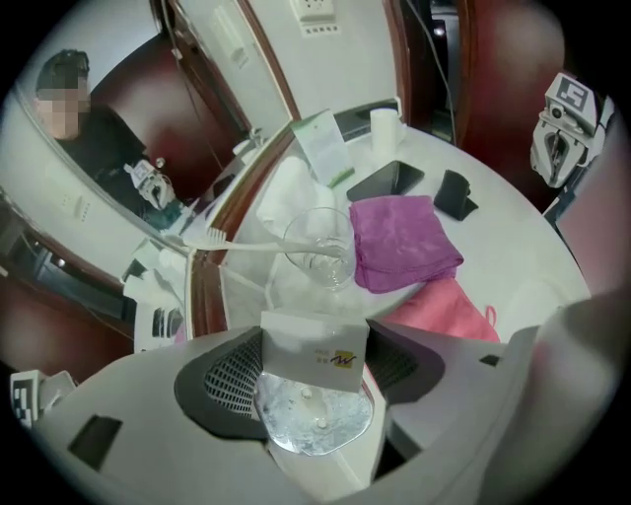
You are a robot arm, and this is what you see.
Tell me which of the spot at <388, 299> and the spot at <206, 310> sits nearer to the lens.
The spot at <206, 310>.

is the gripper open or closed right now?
it's partly open, with its dark pads apart on either side of a small white box.

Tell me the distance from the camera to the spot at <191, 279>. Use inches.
4.1 inches.

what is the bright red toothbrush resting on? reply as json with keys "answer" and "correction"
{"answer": "the clear glass", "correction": "the toothbrush is white, not bright red"}

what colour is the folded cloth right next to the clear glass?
the folded cloth next to the glass is purple.

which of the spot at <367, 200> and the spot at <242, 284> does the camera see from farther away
The spot at <367, 200>.

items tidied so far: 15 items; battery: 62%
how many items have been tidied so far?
15 items

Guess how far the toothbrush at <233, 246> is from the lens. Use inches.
4.8 inches.

